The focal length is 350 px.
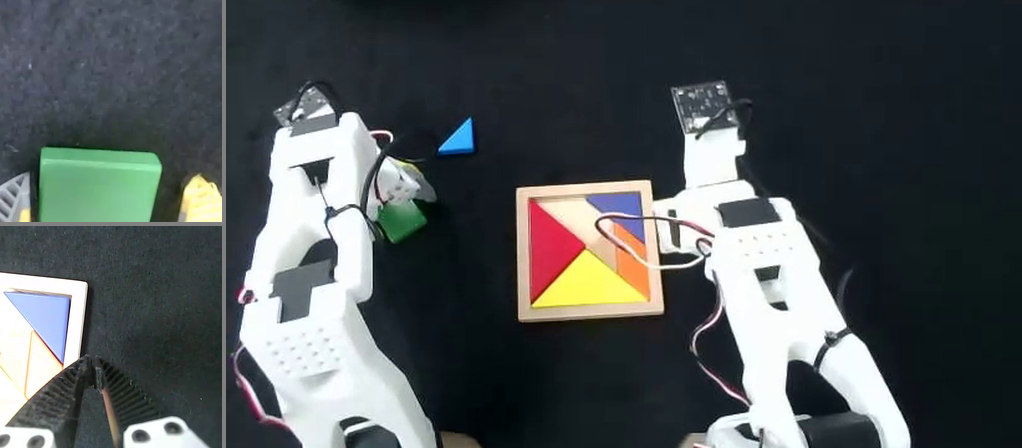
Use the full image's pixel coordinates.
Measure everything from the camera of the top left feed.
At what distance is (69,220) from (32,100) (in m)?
0.042

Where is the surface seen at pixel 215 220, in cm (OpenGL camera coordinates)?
(3.0, -3.2, -10.6)

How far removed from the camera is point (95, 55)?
0.104 meters

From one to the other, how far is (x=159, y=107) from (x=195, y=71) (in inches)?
0.58

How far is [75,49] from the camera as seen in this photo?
0.337 ft

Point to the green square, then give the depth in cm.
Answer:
(99, 200), 11.4 cm

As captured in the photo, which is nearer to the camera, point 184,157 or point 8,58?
point 8,58

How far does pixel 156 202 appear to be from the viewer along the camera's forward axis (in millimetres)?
128

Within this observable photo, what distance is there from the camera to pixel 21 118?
0.355 feet

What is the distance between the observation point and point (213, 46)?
4.28 inches

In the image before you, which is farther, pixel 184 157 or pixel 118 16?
pixel 184 157

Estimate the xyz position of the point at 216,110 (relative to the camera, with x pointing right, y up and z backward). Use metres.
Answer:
(0.032, 0.000, -0.117)

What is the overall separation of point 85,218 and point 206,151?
0.046 metres

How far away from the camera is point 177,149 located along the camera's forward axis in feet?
0.394

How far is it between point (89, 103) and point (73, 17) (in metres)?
0.026

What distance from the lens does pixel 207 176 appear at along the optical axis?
126mm

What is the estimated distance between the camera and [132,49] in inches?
4.15
